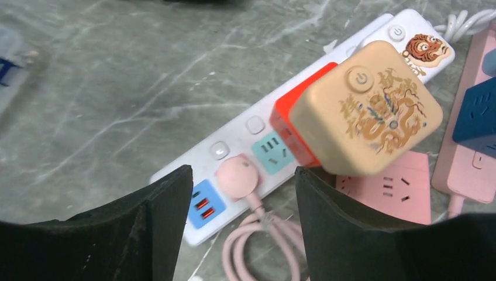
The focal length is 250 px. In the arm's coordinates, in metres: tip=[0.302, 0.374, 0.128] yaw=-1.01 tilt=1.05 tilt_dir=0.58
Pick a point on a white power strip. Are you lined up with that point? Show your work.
White power strip: at (247, 137)
Where the gripper would land if lowered straight down: (250, 176)
Error right in the picture ≈ -0.004 m
Error up in the picture ≈ 0.038 m
Picture right, in the arm's axes = (cos(yaw), sin(yaw)) = (cos(-1.01), sin(-1.01)) = (0.532, -0.847)
Picture up, in the arm's axes = (-sin(yaw), cos(yaw)) = (0.847, 0.532)
Move = error right · picture right + error up · picture up = -0.004 · (0.532, -0.847) + 0.038 · (0.847, 0.532) = (0.030, 0.024) m
New position = tip + move = (0.302, 0.374) + (0.030, 0.024) = (0.332, 0.398) m
Distance to move = √(0.030² + 0.024²) = 0.038 m
Lined up (within 0.02 m)? 0.038 ≥ 0.02, so no
